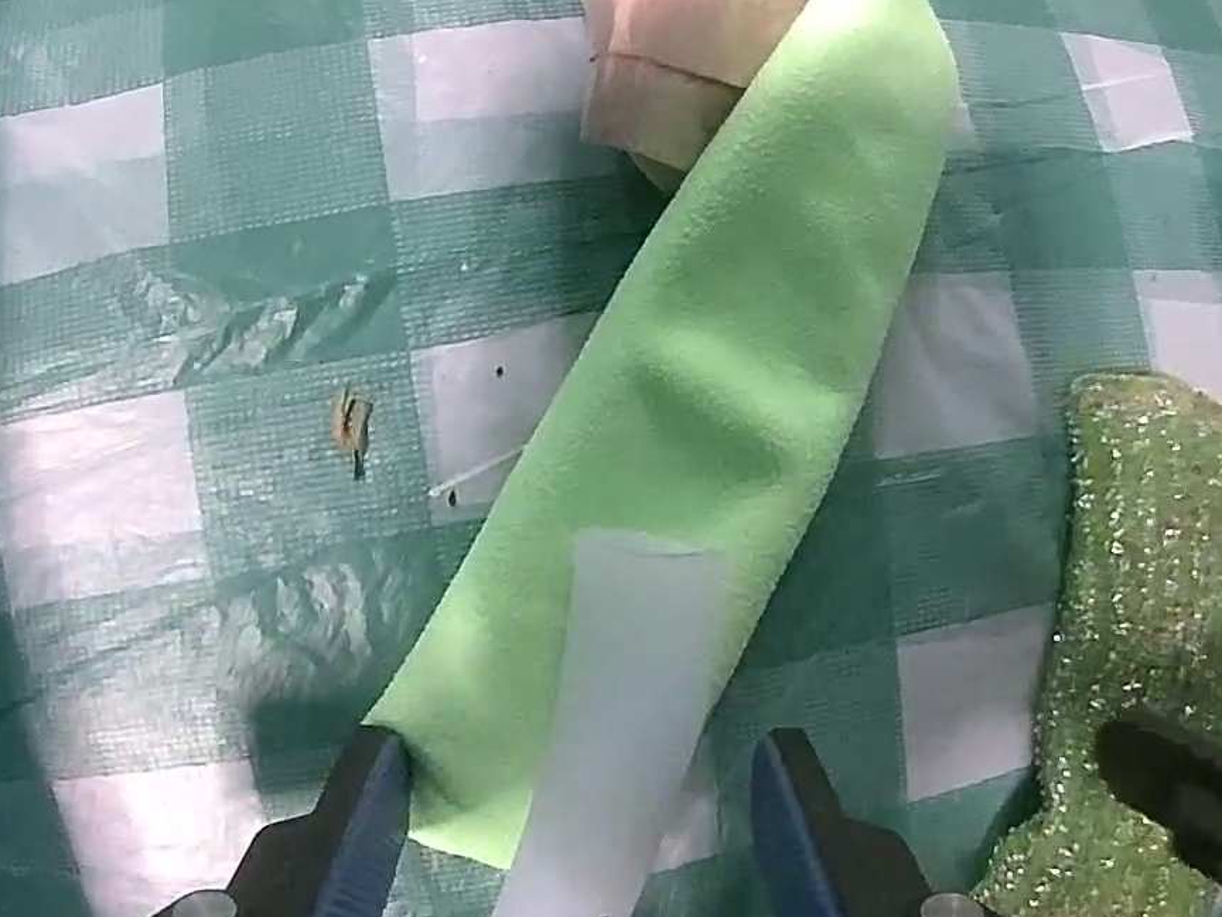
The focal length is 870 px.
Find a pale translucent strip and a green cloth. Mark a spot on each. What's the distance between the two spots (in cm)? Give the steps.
Pale translucent strip: at (608, 786), depth ≈ 11.2 cm
Green cloth: at (750, 361), depth ≈ 11.2 cm
Offset across the image ≈ 6.0 cm
Depth offset = 11.2 - 11.2 = 0.0 cm
Straight-line distance = sqrt(offset across the image^2 + depth offset^2) = sqrt(6.0^2 + 0.0^2) = 6.0 cm
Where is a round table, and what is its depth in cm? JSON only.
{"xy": [241, 163], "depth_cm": 11.8}
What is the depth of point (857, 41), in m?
0.104
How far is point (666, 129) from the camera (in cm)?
10.7
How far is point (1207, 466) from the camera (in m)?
0.132
